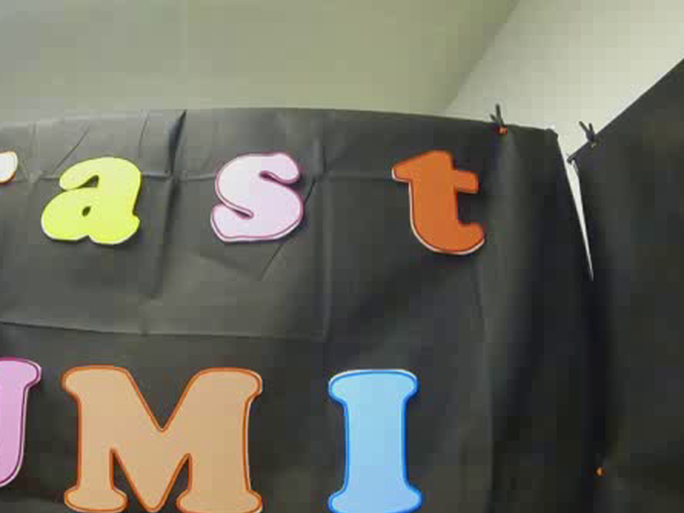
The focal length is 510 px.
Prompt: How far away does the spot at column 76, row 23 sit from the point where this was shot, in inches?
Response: Depth: 84.1 inches.

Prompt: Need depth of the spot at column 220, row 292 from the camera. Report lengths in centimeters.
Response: Close to 92.4 centimeters.

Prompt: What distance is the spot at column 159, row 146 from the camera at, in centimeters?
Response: Estimated at 114.7 centimeters.

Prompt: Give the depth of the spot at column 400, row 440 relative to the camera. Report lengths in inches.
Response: The spot at column 400, row 440 sits about 32.0 inches away.

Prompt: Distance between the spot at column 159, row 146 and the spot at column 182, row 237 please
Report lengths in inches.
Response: It's about 12.8 inches.

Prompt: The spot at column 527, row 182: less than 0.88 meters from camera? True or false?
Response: False

